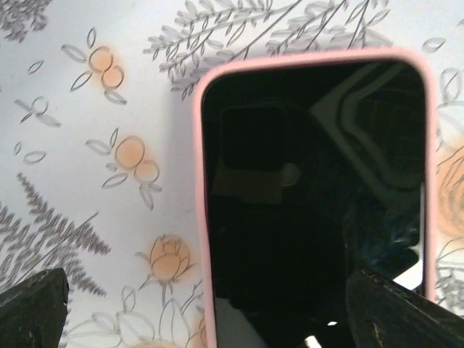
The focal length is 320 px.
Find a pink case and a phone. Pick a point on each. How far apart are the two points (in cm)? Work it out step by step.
Pink case: pixel (333, 57), depth ~ 10.0 cm
Phone: pixel (315, 122), depth ~ 10.2 cm
Offset across the image ~ 2.1 cm
Depth offset = 10.2 - 10.0 = 0.2 cm
Distance = sqrt(offset across the image**2 + depth offset**2) = sqrt(2.1**2 + 0.2**2) = 2.1 cm
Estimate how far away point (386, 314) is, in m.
0.074
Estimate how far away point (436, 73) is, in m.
0.104
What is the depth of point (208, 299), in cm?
12.3
